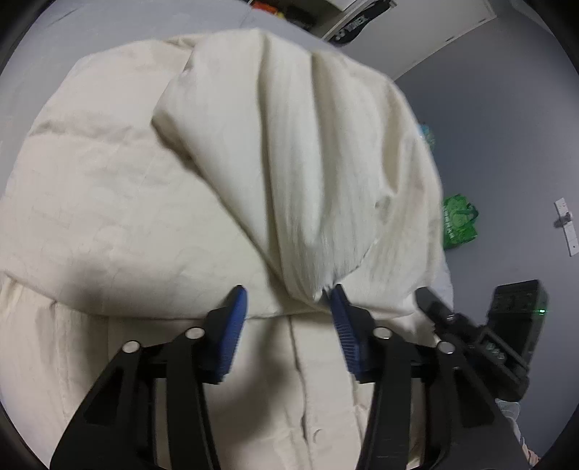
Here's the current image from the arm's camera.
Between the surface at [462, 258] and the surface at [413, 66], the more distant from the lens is the surface at [413, 66].
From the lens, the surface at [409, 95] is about 1.57m away.
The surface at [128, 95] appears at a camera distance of 0.16m.
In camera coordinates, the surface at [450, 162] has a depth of 1.26m.
